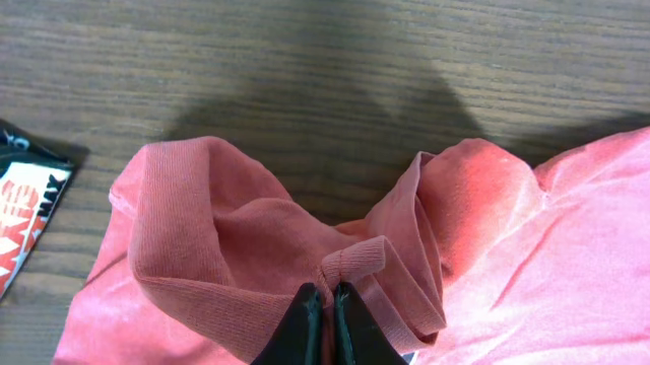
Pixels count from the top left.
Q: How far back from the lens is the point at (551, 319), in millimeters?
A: That's 183mm.
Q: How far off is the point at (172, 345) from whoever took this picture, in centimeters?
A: Estimated at 15.7cm.
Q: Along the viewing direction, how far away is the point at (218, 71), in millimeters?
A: Maybe 173mm.
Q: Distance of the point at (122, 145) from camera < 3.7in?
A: No
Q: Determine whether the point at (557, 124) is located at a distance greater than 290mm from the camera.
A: No
